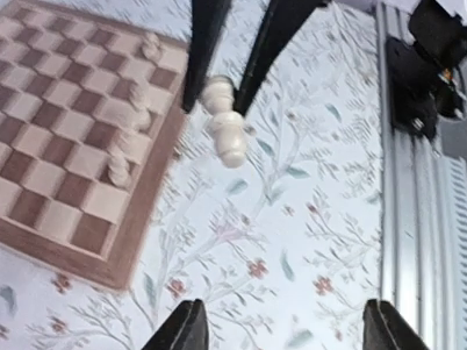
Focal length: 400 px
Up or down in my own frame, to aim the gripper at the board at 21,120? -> down
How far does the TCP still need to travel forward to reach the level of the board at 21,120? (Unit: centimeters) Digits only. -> 22.2
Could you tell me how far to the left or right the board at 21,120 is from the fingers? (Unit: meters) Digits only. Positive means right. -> -0.249
